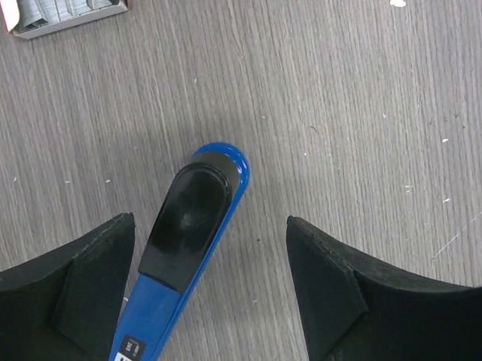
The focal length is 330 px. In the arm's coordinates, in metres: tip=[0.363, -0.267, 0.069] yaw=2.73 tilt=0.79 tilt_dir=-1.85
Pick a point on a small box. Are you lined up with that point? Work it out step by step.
Small box: at (36, 18)
Going straight down, the gripper lands at: (209, 221)
Error right in the image ≈ -0.105 m
Error up in the image ≈ 0.109 m
Image right, in the arm's axes = (cos(yaw), sin(yaw)) = (cos(2.73), sin(2.73)) = (-0.916, 0.400)
Image up, in the arm's axes = (-sin(yaw), cos(yaw)) = (-0.400, -0.916)
Move = error right * image right + error up * image up = -0.105 * (-0.916, 0.400) + 0.109 * (-0.400, -0.916) = (0.053, -0.142) m
Target = tip + move = (0.363, -0.267) + (0.053, -0.142) = (0.416, -0.409) m
Length of the move = sqrt(0.053^2 + (-0.142)^2) = 0.152 m
Lined up (within 0.02 m)? 0.152 >= 0.02, so no
